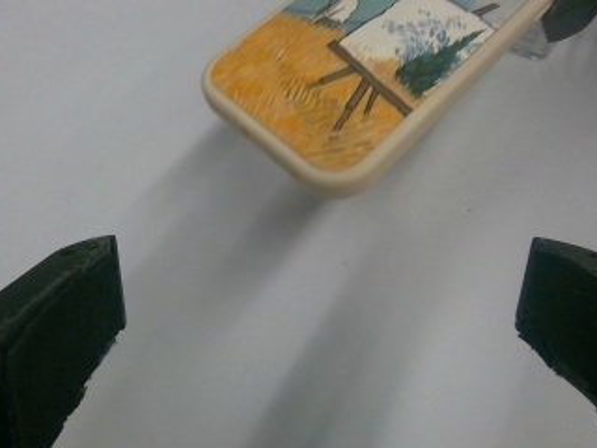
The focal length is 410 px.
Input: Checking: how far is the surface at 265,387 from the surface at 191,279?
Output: 6.1 cm
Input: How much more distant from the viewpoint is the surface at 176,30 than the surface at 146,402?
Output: 11.9 cm
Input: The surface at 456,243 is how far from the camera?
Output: 20.7 cm
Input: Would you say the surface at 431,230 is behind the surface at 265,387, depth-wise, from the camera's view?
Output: Yes
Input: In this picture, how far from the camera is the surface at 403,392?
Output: 17.1 cm
